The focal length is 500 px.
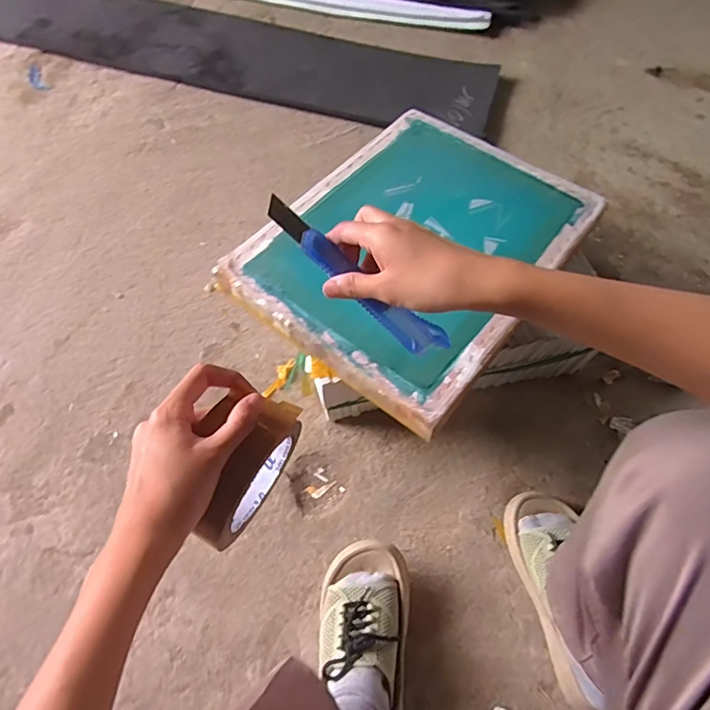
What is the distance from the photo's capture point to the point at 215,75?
1.104 meters

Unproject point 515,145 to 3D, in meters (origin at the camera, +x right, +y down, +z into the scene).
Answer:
(0.345, -0.451, 1.058)

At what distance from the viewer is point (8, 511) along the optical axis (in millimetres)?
670

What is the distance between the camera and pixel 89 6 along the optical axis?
1193mm

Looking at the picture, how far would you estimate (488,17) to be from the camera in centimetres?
121.8

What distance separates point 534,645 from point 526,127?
3.221ft

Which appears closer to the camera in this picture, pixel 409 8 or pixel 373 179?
pixel 373 179

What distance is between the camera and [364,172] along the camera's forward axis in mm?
727

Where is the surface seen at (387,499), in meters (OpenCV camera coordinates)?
(0.045, 0.199, 0.687)

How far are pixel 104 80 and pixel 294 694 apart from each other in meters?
1.235

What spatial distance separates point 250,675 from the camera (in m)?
0.585

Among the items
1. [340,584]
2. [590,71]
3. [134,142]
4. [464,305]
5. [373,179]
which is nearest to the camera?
[464,305]

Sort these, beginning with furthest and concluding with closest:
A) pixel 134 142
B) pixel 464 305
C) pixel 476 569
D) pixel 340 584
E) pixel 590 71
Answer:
pixel 590 71, pixel 134 142, pixel 476 569, pixel 340 584, pixel 464 305

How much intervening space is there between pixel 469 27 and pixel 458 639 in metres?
1.344

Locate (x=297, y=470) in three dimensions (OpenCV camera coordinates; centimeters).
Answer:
(-8.1, 16.4, 70.9)

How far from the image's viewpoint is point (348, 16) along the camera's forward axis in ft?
4.029

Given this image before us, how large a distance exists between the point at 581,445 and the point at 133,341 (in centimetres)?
70.8

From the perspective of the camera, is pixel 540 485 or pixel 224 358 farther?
pixel 224 358

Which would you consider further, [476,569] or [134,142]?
[134,142]

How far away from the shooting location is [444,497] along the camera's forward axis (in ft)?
2.265

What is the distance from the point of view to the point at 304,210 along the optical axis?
2.350ft

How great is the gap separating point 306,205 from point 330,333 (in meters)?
0.224

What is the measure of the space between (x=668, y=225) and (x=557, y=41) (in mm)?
583
